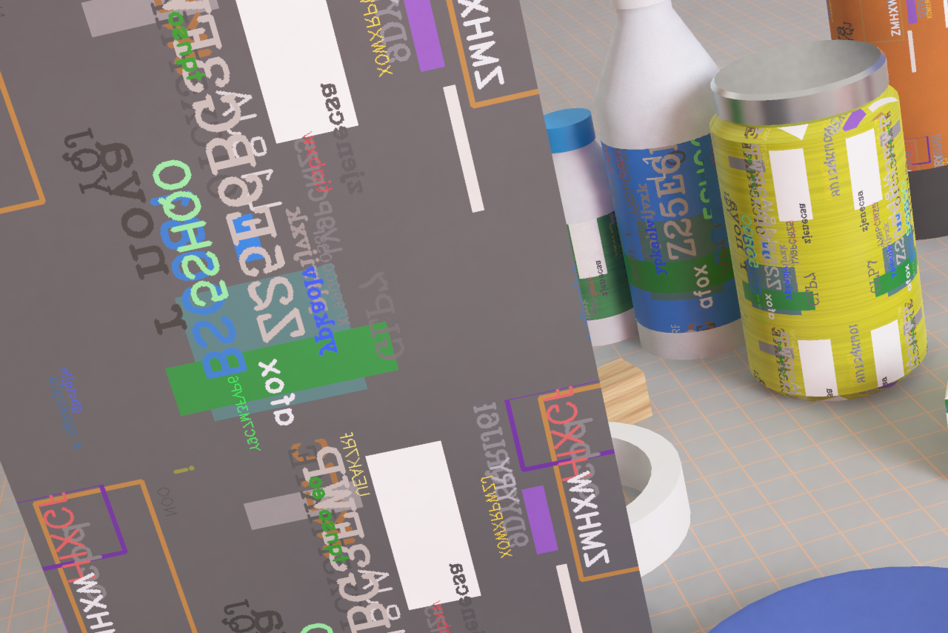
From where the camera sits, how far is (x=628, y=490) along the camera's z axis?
67.2cm

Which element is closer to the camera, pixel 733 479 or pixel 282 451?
pixel 282 451

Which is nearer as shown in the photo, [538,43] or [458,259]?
[458,259]

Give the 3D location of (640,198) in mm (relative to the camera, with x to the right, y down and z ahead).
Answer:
(79, -56, 743)

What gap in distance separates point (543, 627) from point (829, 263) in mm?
232

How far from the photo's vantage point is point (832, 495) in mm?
633

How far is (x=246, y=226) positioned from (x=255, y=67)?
0.05 m

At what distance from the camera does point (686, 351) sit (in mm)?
771

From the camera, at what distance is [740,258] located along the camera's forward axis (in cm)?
69.6

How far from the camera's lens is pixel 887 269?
2.217 ft

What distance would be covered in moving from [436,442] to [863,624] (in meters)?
0.17

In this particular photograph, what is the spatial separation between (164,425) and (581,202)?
33.8 cm

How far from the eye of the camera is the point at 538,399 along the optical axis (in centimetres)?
48.9

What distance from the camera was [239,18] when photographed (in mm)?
440

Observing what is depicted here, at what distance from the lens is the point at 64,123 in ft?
1.48

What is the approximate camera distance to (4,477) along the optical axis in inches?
32.43

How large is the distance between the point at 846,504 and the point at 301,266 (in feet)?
0.89

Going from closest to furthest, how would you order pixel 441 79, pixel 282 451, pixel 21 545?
1. pixel 441 79
2. pixel 282 451
3. pixel 21 545

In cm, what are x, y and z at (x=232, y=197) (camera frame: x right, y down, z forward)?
(-7.1, -3.5, 46.0)

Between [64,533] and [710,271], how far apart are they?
362 mm

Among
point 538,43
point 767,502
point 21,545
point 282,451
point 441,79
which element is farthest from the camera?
point 538,43

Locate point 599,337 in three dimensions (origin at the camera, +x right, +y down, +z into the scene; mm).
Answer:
(65, 11, 807)
